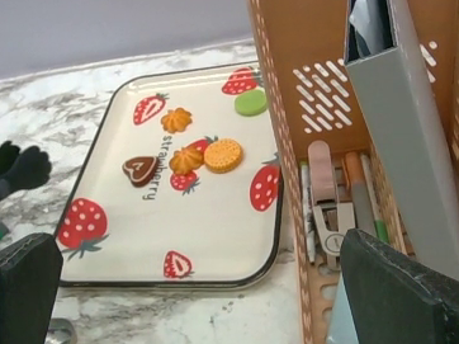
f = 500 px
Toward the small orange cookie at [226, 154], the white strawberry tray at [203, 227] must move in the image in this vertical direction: up.
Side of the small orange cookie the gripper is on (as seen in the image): left
